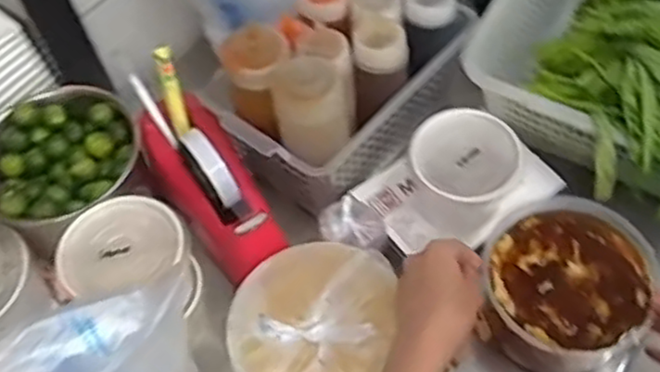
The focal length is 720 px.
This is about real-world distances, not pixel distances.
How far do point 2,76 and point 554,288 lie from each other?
560mm

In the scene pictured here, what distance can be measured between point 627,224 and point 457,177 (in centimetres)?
15.4

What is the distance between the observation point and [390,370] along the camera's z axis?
48.5cm

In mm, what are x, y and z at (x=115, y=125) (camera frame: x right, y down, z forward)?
(-207, -58, 706)

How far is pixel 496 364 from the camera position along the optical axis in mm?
636

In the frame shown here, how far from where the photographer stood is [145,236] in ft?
1.89

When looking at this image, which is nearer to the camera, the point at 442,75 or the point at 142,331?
the point at 142,331

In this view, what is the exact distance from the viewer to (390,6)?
0.70 metres

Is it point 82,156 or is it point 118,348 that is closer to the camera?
point 118,348

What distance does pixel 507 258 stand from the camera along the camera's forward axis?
2.031 ft

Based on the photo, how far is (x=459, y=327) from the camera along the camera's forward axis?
1.629 ft

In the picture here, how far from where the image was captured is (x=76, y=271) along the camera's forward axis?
21.91 inches

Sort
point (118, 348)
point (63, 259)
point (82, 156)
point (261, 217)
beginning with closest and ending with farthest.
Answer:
point (118, 348) < point (63, 259) < point (261, 217) < point (82, 156)

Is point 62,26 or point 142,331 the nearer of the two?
point 142,331

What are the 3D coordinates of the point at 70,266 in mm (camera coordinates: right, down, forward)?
(-197, 62, 556)

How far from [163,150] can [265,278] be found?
0.18 m

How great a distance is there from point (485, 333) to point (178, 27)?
0.46 m

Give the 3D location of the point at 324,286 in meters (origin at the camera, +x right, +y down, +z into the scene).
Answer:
(-0.004, 0.084, 0.599)

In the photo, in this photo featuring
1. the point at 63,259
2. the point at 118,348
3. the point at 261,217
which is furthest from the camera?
the point at 261,217

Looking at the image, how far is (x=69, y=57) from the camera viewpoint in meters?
0.76

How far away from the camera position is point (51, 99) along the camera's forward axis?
0.72 metres

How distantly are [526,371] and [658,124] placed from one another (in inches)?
9.81

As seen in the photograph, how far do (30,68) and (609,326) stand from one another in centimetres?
60.3
